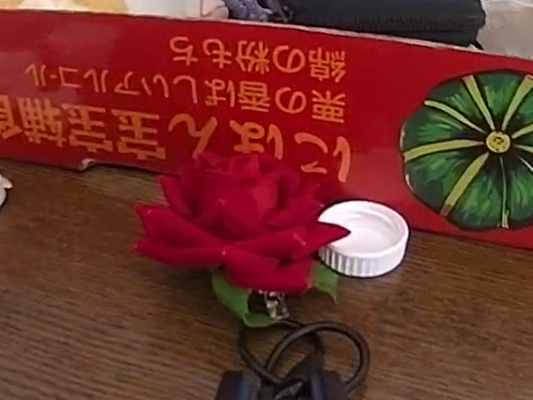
Q1. Should the white lid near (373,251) be slid right or left to be centred horizontally, assuming the camera doesn't move?
A1. Left.

Q2. I'm curious, is the red rose narrower than 0.07 metres? True or false?
A2. True.

Q3. Seen in the photo, is the box near (379,115) positioned left or right of the red rose?
A3. Right.

